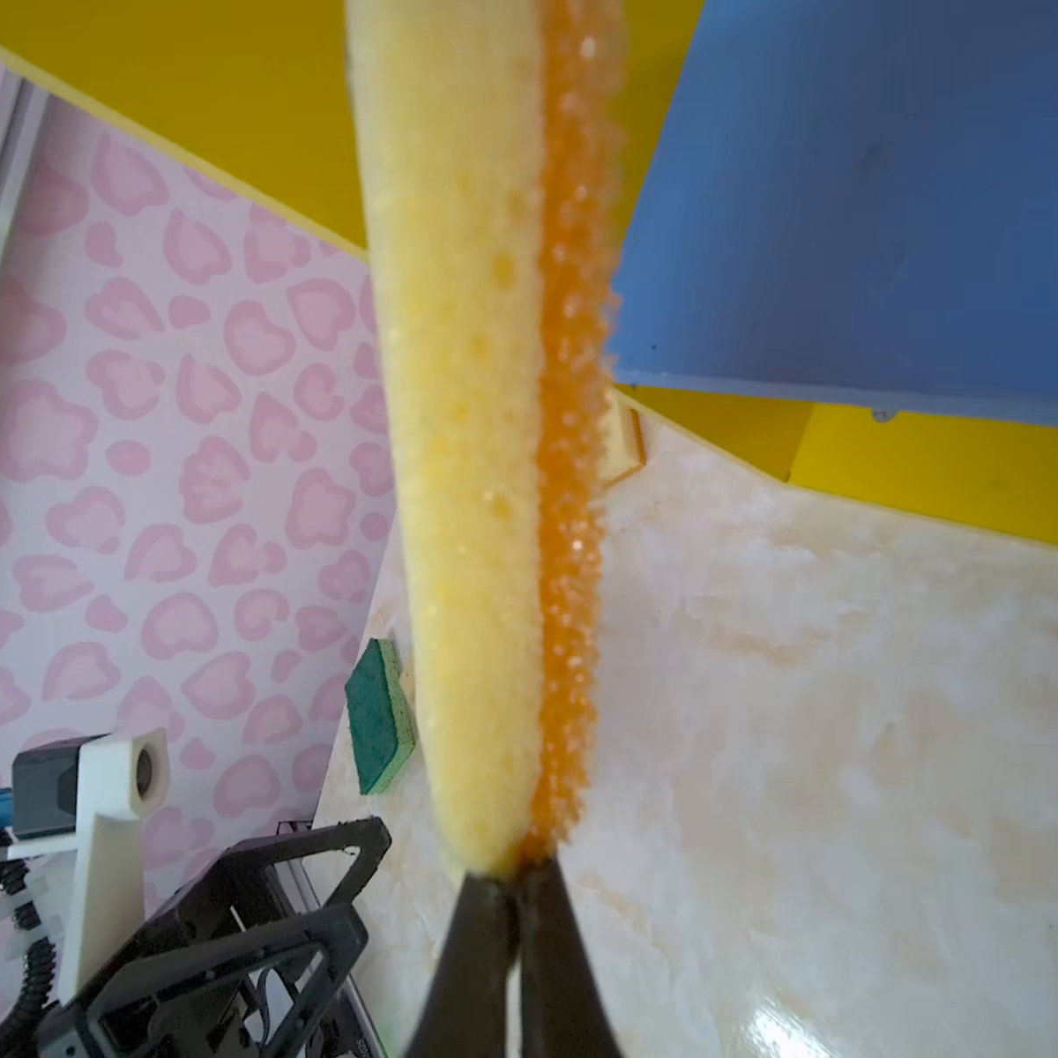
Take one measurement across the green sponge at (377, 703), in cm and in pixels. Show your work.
Physical size: about 12.3 cm
Edges: (368, 642), (390, 784)
Apparent size = sqrt((390 - 368)^2 + (784 - 642)^2) = 144 px
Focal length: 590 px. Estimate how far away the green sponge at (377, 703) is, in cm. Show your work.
Depth = focal length * physical size / apparent size = 590 * 12.3 / 144 = 50.4 cm
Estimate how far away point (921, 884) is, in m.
0.211
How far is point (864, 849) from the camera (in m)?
0.228
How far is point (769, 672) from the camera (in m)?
0.274
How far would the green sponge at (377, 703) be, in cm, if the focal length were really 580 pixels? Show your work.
Depth = focal length * physical size / apparent size = 580 * 12.3 / 144 = 49.5 cm
